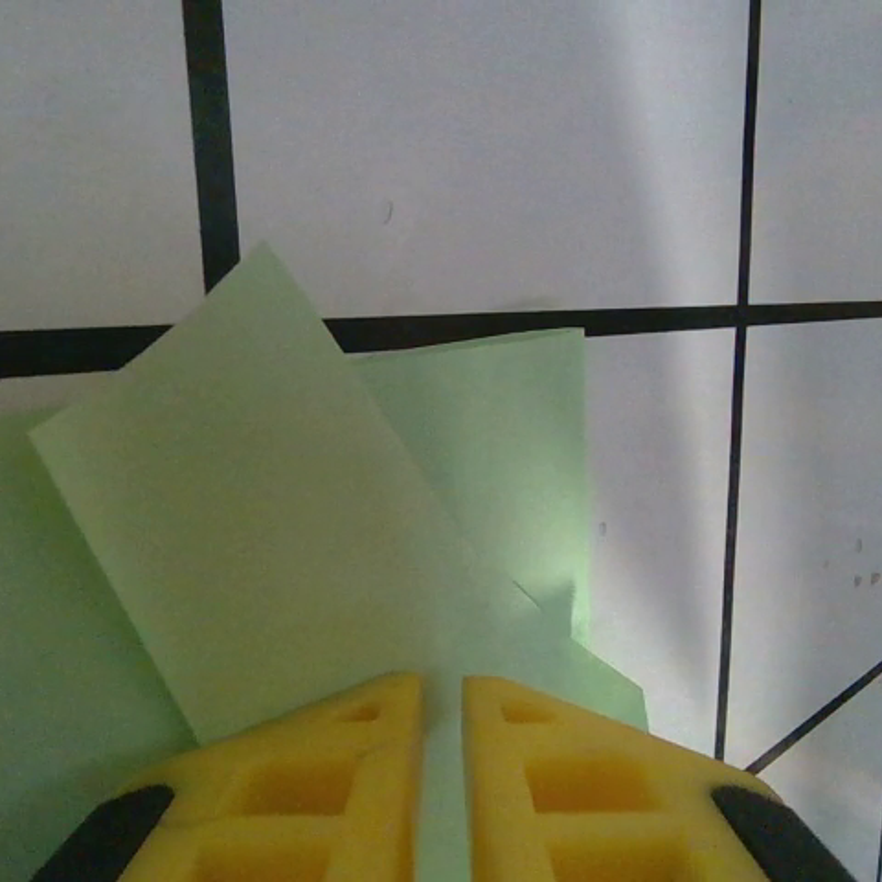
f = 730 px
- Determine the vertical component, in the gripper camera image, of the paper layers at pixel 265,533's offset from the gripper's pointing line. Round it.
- Up by 1 in
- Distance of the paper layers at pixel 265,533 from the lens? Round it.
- 3 in
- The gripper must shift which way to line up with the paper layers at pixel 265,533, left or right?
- Left
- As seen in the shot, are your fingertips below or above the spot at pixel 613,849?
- Above
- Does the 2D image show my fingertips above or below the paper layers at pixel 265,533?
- Below
